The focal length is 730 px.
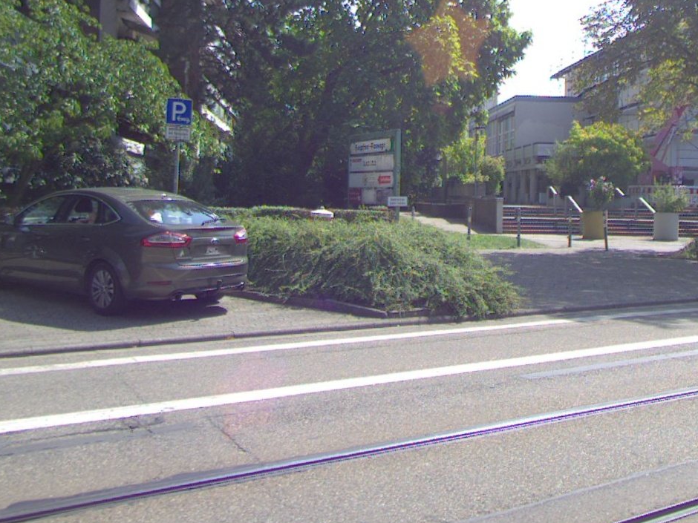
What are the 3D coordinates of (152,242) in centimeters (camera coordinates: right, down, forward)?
(-226, -22, 859)

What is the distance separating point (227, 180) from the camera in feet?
74.0

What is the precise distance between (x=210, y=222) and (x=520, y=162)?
4002 cm

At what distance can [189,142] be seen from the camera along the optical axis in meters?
16.8

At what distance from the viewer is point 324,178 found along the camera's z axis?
27.8 m

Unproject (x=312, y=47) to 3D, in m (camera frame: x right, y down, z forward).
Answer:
(-1.24, -6.97, 24.38)

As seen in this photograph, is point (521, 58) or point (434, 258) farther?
point (521, 58)

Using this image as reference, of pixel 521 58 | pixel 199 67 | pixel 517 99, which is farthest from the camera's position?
pixel 517 99

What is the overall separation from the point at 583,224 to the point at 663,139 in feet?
45.2

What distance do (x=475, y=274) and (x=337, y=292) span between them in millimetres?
1950

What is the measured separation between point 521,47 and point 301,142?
902 cm

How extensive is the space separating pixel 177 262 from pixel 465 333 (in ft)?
11.3

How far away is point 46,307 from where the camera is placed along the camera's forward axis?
9.04 meters

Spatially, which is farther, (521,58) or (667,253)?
(521,58)

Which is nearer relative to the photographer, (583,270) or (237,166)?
(583,270)

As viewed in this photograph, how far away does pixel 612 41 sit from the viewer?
64.8ft

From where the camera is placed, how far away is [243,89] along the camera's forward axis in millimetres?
20676

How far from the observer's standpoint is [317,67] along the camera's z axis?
2696cm

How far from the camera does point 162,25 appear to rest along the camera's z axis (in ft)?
66.9

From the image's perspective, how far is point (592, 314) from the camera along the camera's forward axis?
31.3 ft

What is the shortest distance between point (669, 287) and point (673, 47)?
7.92 m

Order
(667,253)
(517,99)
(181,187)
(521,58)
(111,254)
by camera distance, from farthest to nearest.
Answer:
(517,99), (521,58), (181,187), (667,253), (111,254)

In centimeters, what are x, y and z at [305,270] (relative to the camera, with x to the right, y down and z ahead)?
(-60, 11, 1038)
